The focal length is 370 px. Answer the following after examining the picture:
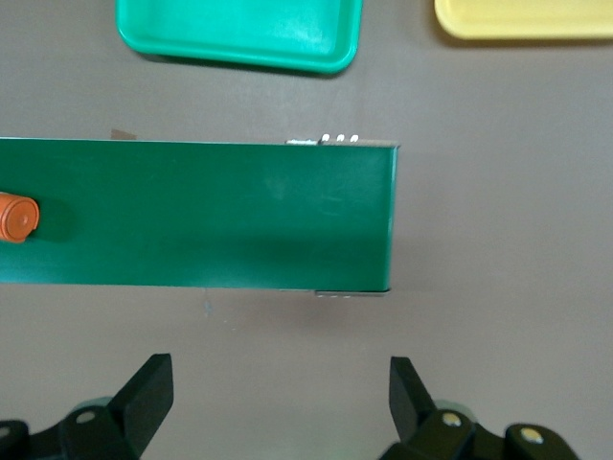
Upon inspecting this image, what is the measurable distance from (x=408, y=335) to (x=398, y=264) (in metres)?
0.098

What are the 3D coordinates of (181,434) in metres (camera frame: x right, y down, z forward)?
(-0.176, 0.280, 0.508)

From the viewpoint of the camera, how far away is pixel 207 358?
1.588ft

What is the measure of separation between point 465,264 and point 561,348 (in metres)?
0.179

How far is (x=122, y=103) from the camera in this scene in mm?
423

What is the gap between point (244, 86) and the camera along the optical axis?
419 mm

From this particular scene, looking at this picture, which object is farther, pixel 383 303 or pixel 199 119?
pixel 383 303

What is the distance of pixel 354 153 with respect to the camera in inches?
14.38

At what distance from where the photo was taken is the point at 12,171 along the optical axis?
36.6cm

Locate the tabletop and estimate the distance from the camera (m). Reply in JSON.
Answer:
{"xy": [498, 240], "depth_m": 0.453}

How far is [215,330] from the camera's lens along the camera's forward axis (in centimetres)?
47.6

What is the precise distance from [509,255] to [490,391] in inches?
7.42

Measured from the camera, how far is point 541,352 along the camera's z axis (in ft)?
1.579

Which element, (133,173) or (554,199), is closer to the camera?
(133,173)

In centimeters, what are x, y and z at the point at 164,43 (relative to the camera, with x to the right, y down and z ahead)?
(-15.5, -20.1, 39.3)

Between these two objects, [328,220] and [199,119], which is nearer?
[328,220]

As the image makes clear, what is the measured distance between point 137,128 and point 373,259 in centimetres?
30.7

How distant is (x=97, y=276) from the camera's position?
1.264 feet
